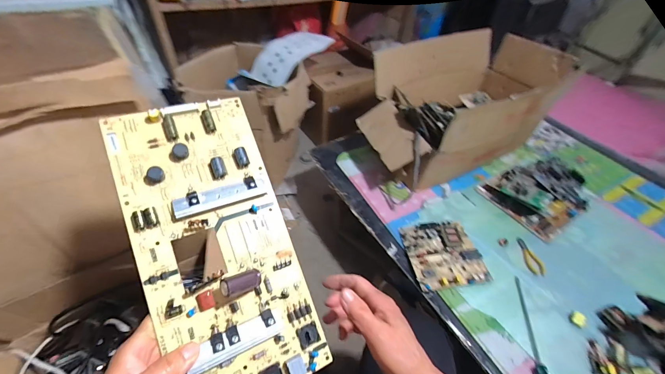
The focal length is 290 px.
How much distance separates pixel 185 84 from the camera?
3.249 feet

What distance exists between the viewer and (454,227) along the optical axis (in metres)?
0.79

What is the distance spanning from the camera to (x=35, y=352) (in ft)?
1.82

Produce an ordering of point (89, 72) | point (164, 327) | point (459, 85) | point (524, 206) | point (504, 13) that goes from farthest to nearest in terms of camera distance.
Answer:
point (504, 13) → point (459, 85) → point (524, 206) → point (89, 72) → point (164, 327)

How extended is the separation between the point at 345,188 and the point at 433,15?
3.983 feet

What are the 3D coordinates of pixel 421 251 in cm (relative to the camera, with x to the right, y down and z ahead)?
(22.8, 16.5, 74.6)

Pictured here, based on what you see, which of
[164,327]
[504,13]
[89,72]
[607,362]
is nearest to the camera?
[164,327]

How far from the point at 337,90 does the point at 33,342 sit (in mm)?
1160

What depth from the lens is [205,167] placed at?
12.44 inches

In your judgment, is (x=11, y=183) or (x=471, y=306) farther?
(x=471, y=306)

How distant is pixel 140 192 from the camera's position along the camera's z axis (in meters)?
0.29

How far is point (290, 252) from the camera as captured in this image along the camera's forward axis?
32.2 cm

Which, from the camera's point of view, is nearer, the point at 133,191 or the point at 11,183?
the point at 133,191

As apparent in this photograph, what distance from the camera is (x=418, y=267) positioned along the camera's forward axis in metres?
0.71

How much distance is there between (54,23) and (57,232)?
33.3cm

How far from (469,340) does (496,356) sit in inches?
2.14

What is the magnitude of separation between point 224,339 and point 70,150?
37.2 cm

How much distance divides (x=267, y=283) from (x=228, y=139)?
16.7 centimetres

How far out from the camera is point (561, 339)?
60.9cm

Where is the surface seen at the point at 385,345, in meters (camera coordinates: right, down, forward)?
(0.054, 0.161, 0.293)

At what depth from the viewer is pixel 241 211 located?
315 mm

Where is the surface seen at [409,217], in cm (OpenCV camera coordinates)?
(21.8, 8.7, 82.3)

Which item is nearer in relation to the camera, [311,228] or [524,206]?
[524,206]
